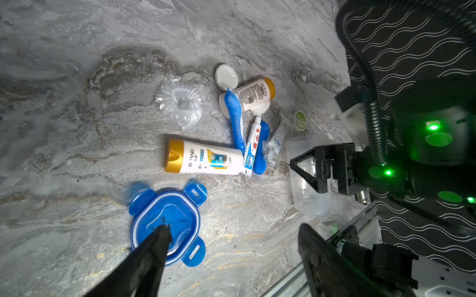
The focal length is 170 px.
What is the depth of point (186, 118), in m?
0.247
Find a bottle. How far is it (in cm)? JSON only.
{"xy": [191, 157], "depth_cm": 23.0}
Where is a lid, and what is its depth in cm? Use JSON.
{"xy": [169, 207], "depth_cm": 22.5}
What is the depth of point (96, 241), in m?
0.182
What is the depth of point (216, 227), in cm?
26.1
